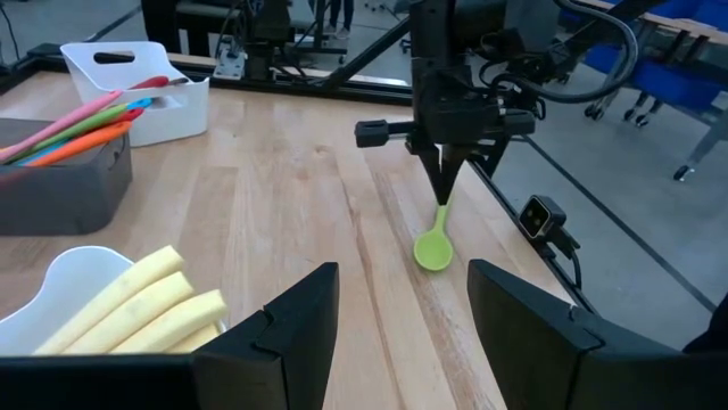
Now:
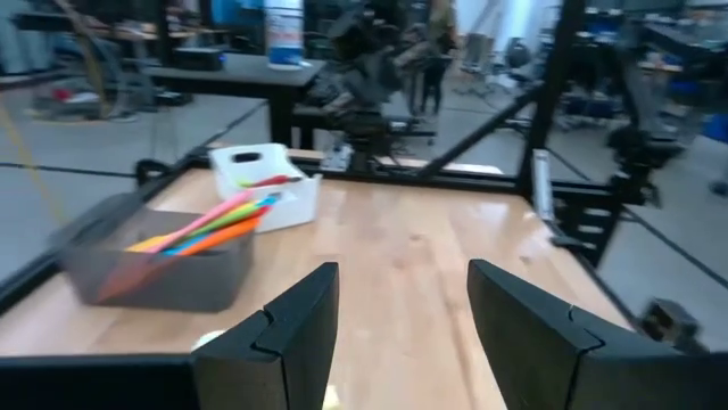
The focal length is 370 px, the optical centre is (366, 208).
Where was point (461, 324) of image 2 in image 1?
[364, 229]
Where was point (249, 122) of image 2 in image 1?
[126, 27]
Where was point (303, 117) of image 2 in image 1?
[189, 17]
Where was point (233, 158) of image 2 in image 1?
[96, 58]
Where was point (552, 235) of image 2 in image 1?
hidden
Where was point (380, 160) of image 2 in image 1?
[282, 69]
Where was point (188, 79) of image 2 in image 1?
out of view
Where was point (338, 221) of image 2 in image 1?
[235, 133]
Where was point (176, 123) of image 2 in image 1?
[19, 21]
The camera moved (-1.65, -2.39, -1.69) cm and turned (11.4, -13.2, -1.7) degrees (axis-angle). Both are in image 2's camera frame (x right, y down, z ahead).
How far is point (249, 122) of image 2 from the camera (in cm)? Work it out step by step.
Match in image 1: (126, 27)
Lens distortion: small
Corrected for the turn = (126, 27) rotated by (-11.4, 13.2, 1.7) degrees = (248, 120)
Shift in y = 120 − 122 = -2 px, too small to triangulate
Depth ≈ 409.9 cm
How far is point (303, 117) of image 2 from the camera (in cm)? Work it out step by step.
Match in image 1: (189, 17)
Lens distortion: small
Corrected for the turn = (189, 17) rotated by (-11.4, 13.2, 1.7) degrees = (298, 110)
Shift in y = 110 − 117 = -7 px, too small to triangulate
Depth ≈ 109.8 cm
